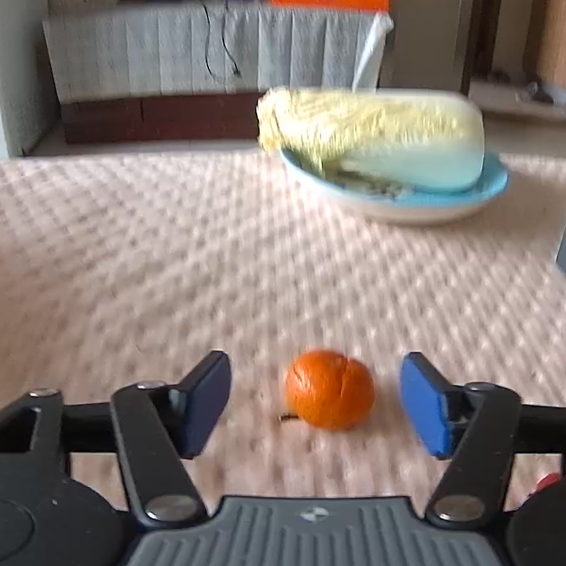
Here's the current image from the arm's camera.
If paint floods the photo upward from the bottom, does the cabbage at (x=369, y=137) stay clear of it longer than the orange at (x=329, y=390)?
Yes
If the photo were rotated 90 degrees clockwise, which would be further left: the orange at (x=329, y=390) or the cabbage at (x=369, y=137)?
The orange
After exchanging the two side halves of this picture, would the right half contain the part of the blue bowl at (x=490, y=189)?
No
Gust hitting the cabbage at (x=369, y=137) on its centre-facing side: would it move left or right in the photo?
Right
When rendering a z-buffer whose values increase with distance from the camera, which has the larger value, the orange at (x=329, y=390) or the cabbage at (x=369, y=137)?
The cabbage
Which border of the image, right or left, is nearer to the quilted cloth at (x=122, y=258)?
Left
